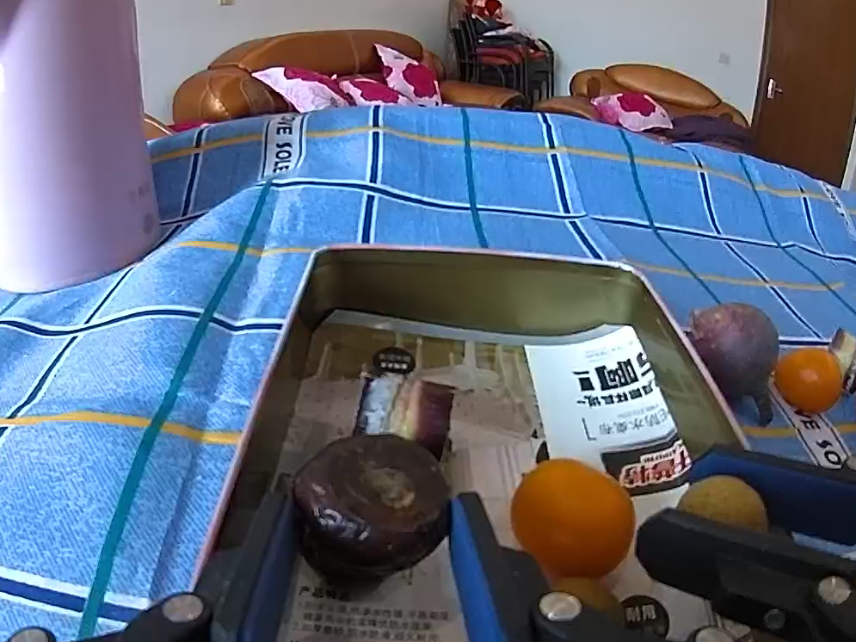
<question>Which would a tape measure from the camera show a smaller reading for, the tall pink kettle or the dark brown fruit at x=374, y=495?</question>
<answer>The dark brown fruit.</answer>
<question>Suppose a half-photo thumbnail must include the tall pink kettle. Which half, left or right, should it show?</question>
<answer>Left.</answer>
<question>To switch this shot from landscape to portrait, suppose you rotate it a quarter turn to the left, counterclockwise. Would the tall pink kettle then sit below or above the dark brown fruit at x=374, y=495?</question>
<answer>Below.</answer>
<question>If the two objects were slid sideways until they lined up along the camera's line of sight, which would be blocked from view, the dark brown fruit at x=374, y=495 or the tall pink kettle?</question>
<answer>The tall pink kettle.</answer>
